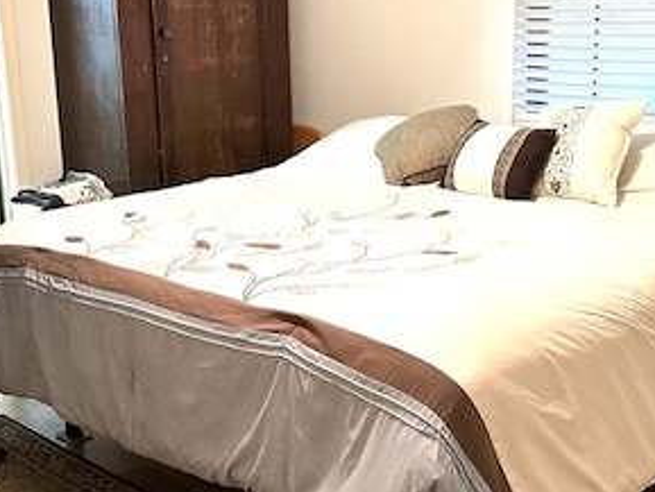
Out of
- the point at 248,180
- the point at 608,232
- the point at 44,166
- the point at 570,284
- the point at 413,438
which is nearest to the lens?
the point at 413,438

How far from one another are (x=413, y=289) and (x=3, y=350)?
1.32 m

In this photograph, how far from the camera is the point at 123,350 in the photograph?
2.41 m

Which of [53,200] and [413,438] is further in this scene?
[53,200]

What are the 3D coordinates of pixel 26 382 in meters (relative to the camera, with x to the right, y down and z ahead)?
(-0.86, 0.39, 2.77)

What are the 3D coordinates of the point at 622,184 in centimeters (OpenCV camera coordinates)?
(94, -20, 318)

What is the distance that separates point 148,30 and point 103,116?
1.39 ft

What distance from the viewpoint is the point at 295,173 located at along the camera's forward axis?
3.75 m

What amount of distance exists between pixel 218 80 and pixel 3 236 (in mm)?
1688

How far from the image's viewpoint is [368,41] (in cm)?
443

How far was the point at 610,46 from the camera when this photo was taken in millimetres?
3679

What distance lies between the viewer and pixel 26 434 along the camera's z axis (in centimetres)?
323

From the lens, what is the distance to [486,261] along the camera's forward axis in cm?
239

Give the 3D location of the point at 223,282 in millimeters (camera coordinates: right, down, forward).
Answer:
(-252, 86, 2338)

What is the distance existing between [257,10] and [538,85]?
4.49ft

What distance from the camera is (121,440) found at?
2458 millimetres

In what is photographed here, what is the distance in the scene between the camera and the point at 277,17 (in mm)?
4553

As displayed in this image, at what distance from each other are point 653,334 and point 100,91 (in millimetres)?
2683

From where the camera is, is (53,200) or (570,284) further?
(53,200)

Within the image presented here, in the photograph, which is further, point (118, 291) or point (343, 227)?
point (343, 227)

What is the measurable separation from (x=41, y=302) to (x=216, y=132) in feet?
6.14

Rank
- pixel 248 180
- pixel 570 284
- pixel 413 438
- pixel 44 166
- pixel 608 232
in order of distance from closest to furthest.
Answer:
1. pixel 413 438
2. pixel 570 284
3. pixel 608 232
4. pixel 248 180
5. pixel 44 166

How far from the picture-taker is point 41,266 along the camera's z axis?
268cm
